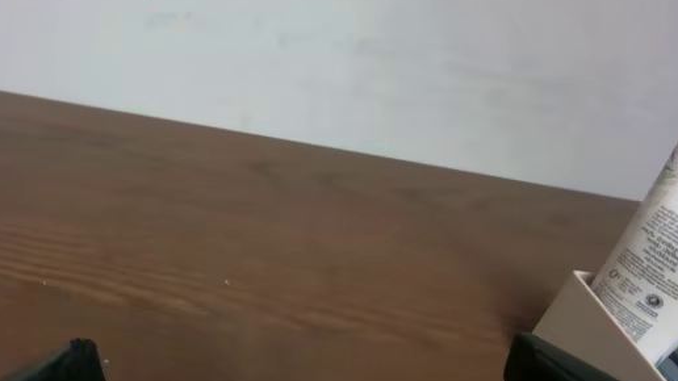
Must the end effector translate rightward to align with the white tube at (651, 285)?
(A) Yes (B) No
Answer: A
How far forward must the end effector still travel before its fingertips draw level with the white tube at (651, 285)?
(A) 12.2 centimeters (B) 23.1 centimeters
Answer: A
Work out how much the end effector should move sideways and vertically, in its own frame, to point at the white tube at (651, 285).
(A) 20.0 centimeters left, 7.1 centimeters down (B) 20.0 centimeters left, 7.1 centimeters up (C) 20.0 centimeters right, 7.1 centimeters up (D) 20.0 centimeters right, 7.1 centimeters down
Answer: D
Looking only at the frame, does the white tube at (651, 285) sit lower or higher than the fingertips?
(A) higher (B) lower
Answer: A
